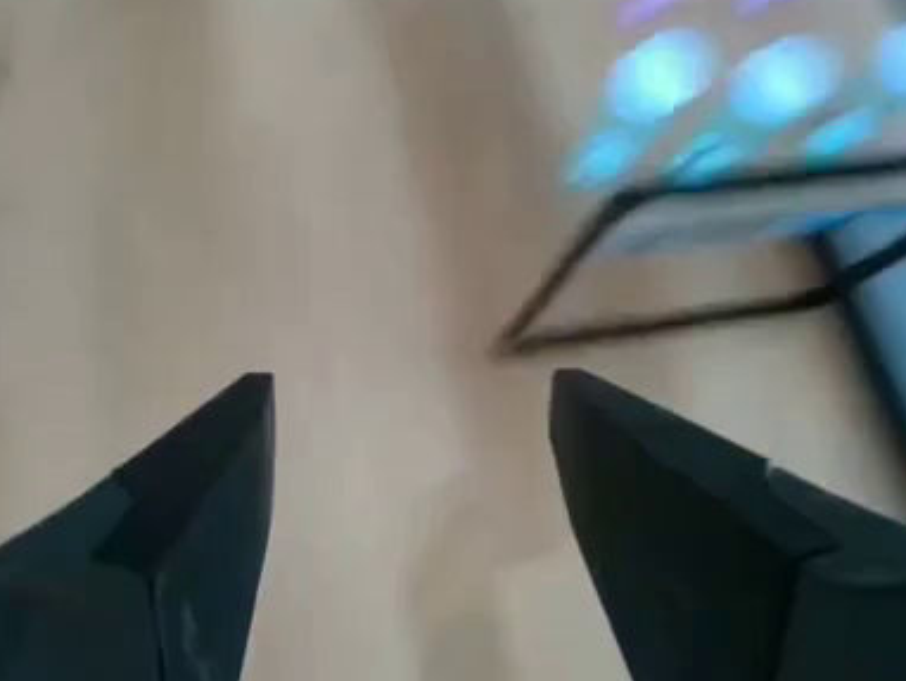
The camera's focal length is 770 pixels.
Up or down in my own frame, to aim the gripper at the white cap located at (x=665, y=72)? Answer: up
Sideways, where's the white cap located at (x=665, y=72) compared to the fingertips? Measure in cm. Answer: 10.0 centimetres right
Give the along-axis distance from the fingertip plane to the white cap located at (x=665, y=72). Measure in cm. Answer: about 18.2 centimetres
